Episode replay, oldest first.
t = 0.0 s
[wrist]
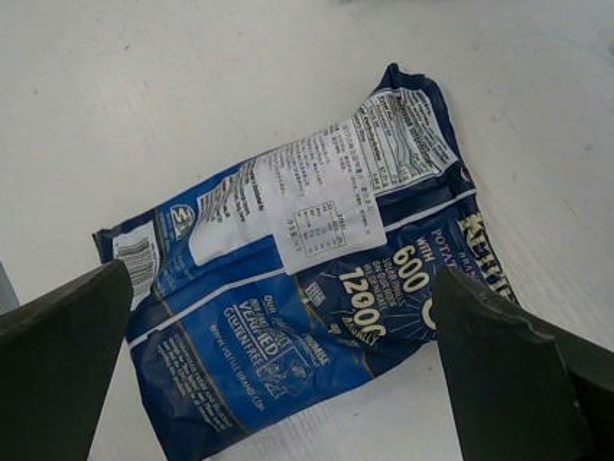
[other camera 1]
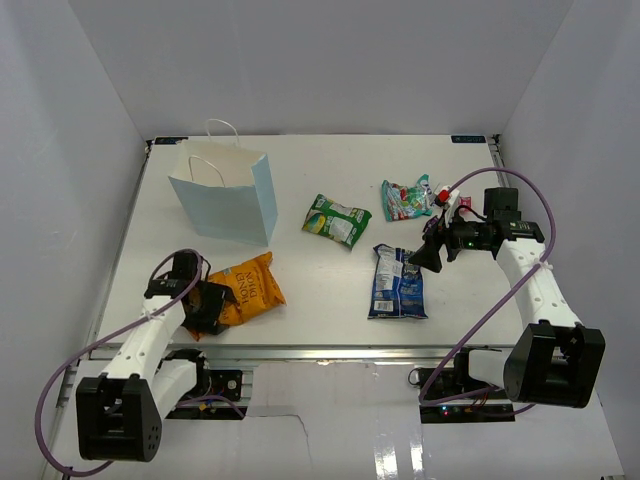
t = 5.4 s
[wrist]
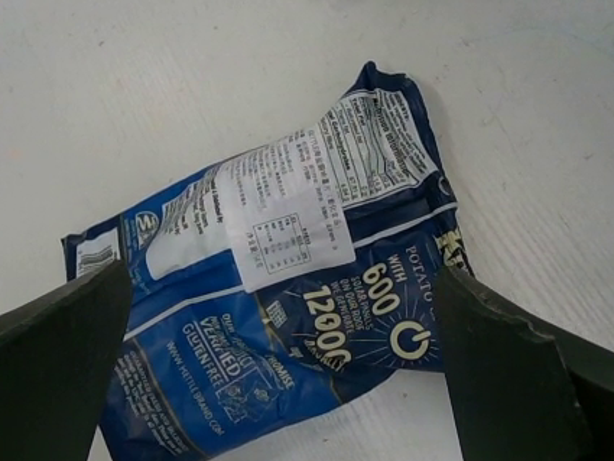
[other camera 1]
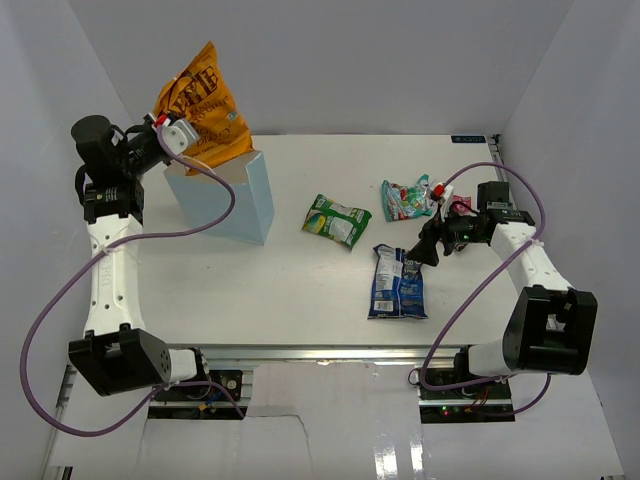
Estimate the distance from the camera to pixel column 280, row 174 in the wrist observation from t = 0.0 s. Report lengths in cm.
26.5
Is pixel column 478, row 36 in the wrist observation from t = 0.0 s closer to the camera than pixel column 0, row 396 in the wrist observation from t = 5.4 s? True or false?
False
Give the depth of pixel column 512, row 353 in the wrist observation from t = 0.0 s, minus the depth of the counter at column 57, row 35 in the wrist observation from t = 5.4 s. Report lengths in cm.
-23.8
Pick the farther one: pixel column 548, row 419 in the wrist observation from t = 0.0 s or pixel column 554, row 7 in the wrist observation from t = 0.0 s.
pixel column 554, row 7 in the wrist observation from t = 0.0 s
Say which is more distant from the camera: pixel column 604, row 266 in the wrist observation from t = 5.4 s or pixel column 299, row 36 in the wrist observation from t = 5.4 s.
pixel column 299, row 36 in the wrist observation from t = 5.4 s
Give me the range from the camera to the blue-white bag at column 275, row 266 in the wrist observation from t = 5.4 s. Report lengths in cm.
24.4
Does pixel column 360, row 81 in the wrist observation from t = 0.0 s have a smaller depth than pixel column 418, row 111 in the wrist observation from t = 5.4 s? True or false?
False
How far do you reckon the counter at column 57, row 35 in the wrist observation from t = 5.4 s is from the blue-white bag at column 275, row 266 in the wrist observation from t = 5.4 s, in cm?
21.1
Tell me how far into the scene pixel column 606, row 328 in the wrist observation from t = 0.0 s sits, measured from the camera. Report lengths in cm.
27.0
